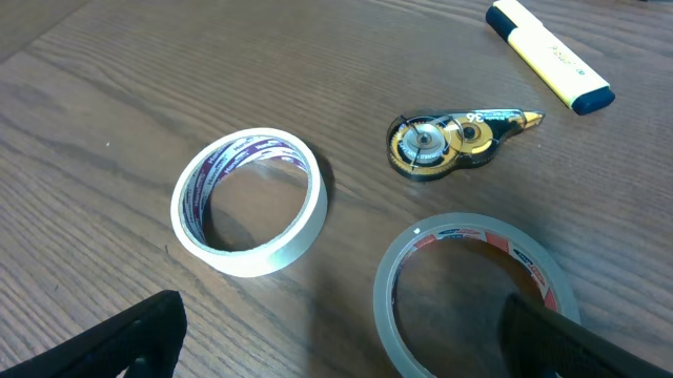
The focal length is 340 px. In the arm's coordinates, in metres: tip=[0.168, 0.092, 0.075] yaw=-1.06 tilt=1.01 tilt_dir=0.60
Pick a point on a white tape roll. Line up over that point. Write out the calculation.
White tape roll: pixel (250, 145)
Going straight down, the gripper lands at: (360, 347)
Offset right in the picture ≈ -0.069 m
Offset up in the picture ≈ 0.121 m
Picture right, in the arm's axes = (cos(yaw), sin(yaw)) = (cos(-1.06), sin(-1.06)) = (0.489, -0.872)
Picture up, in the arm's axes = (-sin(yaw), cos(yaw)) = (0.872, 0.489)
Move = offset right · picture right + offset up · picture up = -0.069 · (0.489, -0.872) + 0.121 · (0.872, 0.489) = (0.072, 0.119) m
Target = tip + move = (0.168, 0.092) + (0.072, 0.119) = (0.240, 0.211) m
Length of the move = √(0.072² + 0.119²) = 0.139 m
Lined up before the move (within 0.02 m)? 0.139 ≥ 0.02, so no
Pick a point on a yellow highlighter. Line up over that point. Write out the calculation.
Yellow highlighter: pixel (573, 80)
Going straight down, the gripper lands at: (360, 347)
Offset right in the picture ≈ 0.142 m
Offset up in the picture ≈ 0.154 m
Picture right, in the arm's axes = (cos(yaw), sin(yaw)) = (cos(-1.06), sin(-1.06)) = (0.489, -0.872)
Picture up, in the arm's axes = (-sin(yaw), cos(yaw)) = (0.872, 0.489)
Move = offset right · picture right + offset up · picture up = 0.142 · (0.489, -0.872) + 0.154 · (0.872, 0.489) = (0.204, -0.049) m
Target = tip + move = (0.168, 0.092) + (0.204, -0.049) = (0.372, 0.043) m
Length of the move = √(0.204² + (-0.049)²) = 0.210 m
Lined up before the move (within 0.02 m)? 0.210 ≥ 0.02, so no
